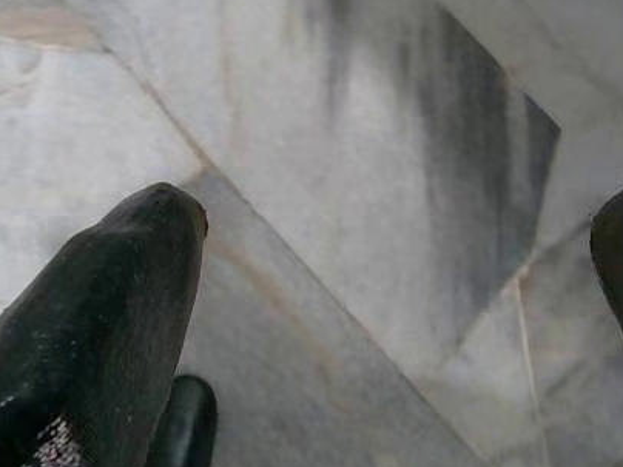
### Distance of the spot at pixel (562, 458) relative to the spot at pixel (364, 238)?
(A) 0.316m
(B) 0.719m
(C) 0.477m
(A) 0.316m

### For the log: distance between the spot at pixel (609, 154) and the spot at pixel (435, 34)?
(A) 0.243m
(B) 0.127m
(A) 0.243m

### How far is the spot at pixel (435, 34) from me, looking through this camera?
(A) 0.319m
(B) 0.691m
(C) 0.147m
(B) 0.691m

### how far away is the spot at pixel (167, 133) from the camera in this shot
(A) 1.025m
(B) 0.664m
(B) 0.664m

